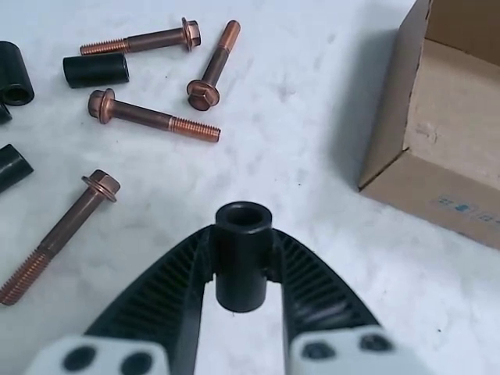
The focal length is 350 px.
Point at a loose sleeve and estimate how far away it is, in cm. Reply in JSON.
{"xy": [95, 70], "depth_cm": 19.8}
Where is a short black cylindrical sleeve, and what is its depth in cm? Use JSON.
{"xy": [243, 266], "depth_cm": 12.3}
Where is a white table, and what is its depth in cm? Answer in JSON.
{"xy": [297, 156], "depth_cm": 20.7}
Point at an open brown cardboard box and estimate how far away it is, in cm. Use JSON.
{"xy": [461, 116], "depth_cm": 23.1}
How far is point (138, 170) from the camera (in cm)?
19.2
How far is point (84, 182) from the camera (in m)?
0.18
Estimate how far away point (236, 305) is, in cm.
13.2
